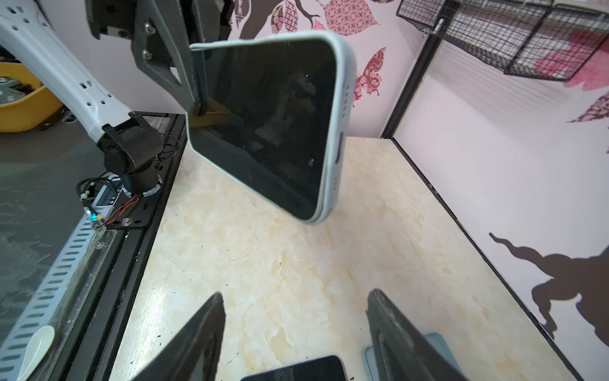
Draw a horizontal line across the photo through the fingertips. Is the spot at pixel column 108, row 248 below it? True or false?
False.

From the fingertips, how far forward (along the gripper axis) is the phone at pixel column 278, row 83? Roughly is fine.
Still 4 cm.

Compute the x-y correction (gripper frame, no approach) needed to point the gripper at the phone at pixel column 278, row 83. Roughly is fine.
Move 1 cm left and 8 cm up.

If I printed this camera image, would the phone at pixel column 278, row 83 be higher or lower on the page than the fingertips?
The phone at pixel column 278, row 83 is higher in the camera image.

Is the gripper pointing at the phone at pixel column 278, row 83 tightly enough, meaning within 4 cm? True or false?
false

